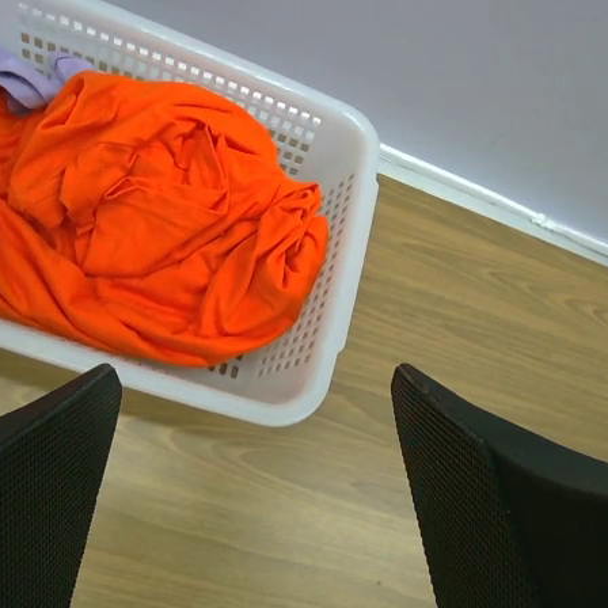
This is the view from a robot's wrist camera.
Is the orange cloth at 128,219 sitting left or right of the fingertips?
left
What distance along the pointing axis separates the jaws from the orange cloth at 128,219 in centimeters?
22.0 cm
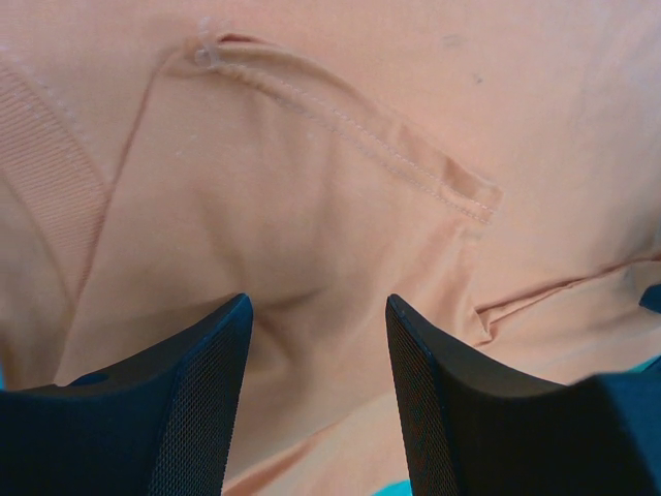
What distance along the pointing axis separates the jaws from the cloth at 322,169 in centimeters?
4.2 cm
